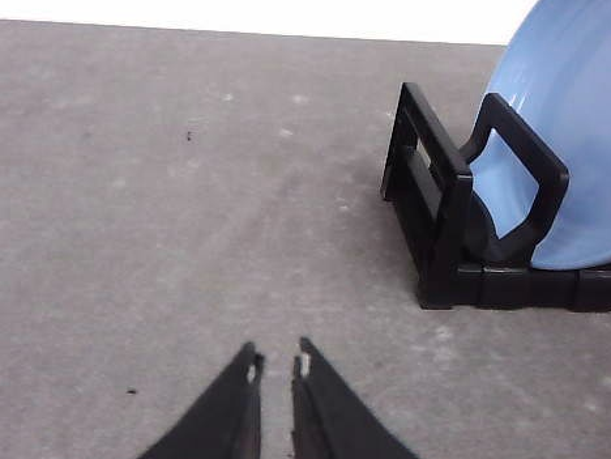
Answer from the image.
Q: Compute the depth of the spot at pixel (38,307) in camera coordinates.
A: about 286 millimeters
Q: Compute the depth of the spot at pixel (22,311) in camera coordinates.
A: about 284 millimeters
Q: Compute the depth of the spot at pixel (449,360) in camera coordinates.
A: about 286 millimeters
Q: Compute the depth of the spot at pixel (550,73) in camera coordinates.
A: about 387 millimeters
